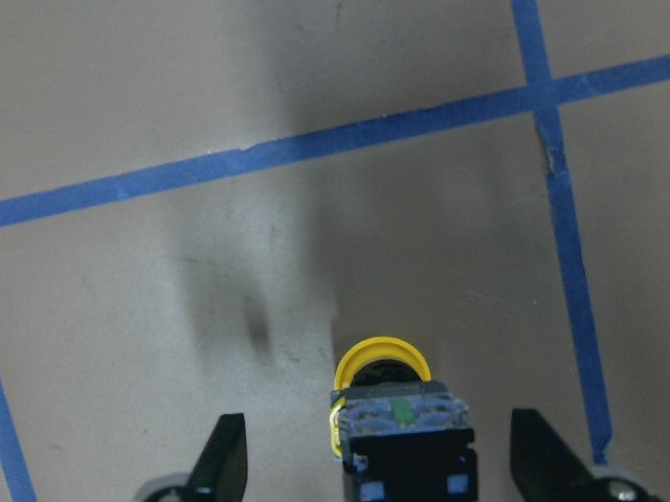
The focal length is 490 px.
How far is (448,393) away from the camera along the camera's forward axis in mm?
145

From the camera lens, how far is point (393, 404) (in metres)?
0.14

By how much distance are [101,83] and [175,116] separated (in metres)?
0.03

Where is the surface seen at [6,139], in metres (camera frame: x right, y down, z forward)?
(-0.129, -0.044, 0.188)

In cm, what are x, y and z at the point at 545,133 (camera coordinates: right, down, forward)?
(8.3, -4.8, 19.4)

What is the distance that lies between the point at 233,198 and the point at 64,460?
5.13 inches

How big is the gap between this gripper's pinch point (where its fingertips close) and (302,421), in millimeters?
52

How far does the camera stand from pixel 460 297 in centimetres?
19.9

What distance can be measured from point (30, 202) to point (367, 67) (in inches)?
5.61

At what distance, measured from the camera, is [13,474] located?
201 mm

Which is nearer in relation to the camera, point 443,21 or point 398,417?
point 398,417

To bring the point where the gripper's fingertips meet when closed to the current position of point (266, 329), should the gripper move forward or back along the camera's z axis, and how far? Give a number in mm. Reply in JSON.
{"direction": "forward", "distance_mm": 38}

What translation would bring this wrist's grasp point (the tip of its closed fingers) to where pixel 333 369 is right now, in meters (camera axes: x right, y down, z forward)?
(-0.014, -0.009, 0.040)

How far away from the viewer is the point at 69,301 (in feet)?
0.64

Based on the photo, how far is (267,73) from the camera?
18.9cm

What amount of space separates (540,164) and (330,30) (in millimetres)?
99

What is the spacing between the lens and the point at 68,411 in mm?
199

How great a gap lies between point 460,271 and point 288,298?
71 millimetres

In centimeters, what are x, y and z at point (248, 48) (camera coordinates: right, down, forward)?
(-3.4, -7.9, 18.8)

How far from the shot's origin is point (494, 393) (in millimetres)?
204

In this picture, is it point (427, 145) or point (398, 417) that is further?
point (427, 145)

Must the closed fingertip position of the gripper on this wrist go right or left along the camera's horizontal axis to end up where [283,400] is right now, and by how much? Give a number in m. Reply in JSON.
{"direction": "left", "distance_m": 0.035}

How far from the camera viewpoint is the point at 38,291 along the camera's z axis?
194 millimetres

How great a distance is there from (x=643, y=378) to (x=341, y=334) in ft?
0.42
